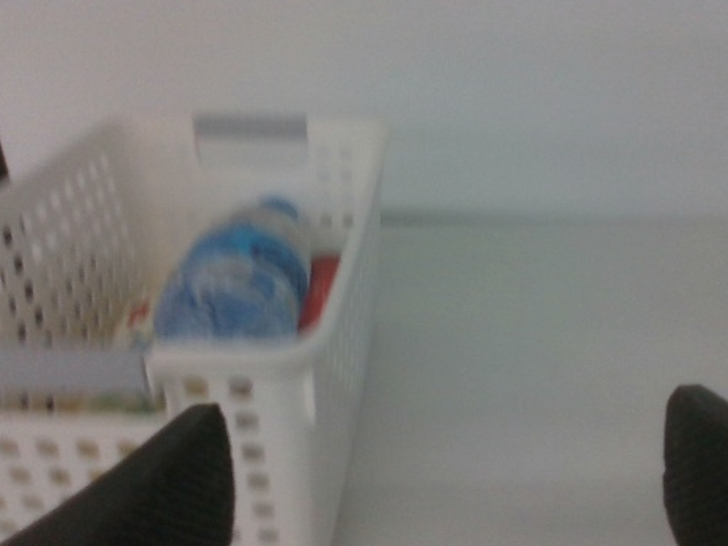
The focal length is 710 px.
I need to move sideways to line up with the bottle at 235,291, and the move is 10.1 cm to the left.
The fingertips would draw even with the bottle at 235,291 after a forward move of 22.1 cm.
